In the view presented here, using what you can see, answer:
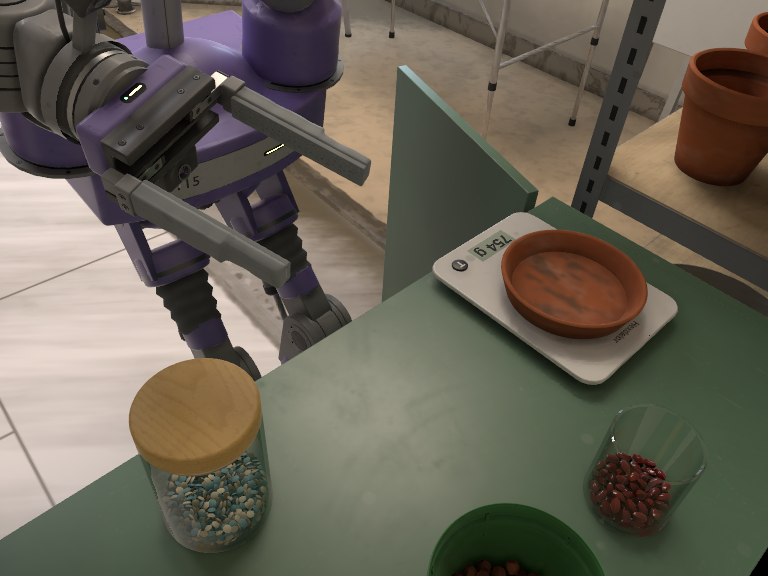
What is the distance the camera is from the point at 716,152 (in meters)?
0.855

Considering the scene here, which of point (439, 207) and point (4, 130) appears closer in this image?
point (4, 130)

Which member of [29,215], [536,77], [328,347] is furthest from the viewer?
[536,77]

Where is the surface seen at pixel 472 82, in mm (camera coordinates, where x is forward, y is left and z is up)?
(2843, -386, 896)

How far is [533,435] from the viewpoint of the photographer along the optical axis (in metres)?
0.583

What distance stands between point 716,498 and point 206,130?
0.498 meters

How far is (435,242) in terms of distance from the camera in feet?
3.795

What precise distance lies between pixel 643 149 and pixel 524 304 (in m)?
0.455

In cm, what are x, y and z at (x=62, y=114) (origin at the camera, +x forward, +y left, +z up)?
(39.1, 19.3, 10.4)

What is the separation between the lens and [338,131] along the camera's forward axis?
8.164 feet

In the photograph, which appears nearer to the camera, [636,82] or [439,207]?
[636,82]

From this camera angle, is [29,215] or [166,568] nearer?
[166,568]

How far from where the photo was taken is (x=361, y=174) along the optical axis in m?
0.407

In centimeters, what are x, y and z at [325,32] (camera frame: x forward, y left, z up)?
(93.8, 8.4, 36.7)

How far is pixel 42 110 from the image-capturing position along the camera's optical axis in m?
0.392

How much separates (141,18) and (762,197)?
3.073 meters

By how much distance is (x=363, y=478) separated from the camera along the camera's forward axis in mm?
543

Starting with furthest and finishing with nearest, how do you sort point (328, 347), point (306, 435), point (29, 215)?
1. point (29, 215)
2. point (328, 347)
3. point (306, 435)

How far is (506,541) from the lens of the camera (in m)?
0.443

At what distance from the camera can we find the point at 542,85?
2.856 metres

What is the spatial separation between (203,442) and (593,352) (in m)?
0.389

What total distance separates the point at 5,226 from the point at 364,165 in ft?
6.410

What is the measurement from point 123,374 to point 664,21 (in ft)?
5.822
